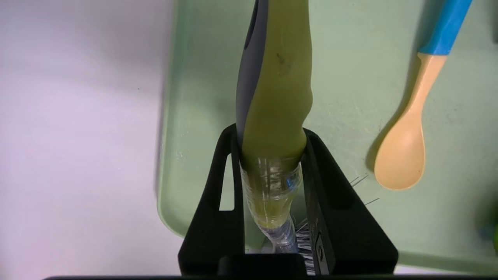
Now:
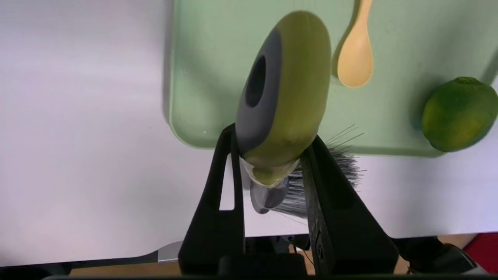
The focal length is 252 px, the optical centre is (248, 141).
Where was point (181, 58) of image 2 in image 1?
[177, 140]
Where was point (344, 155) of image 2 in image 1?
hidden
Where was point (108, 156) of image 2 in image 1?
[92, 231]
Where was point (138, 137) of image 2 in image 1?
[125, 216]
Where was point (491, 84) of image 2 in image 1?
out of view
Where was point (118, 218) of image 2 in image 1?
out of view
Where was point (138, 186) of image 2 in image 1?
[123, 264]
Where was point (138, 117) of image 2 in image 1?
[126, 196]
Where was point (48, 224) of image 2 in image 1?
out of view
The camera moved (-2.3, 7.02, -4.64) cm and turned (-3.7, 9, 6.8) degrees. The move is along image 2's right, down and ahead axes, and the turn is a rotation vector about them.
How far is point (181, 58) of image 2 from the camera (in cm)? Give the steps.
In image 1: (177, 140)
Lens distortion: small
Corrected for the turn = (177, 140) rotated by (3.7, -9, -6.8) degrees = (131, 135)
Disparity in y = 135 − 58 = 77 px
Pixels from centre = 135 − 141 = -6 px
Depth = (focal length × move down − pixels from centre × move ahead) / disparity = (252 × 7.02 − (-6) × (-4.64)) / 77 = (1769.04 − 27.84) / 77 = 1741.2 / 77 = 22.6 cm
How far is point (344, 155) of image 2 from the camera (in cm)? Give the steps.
In image 1: hidden, so can't triangulate
Estimated depth ≈ 32.2 cm
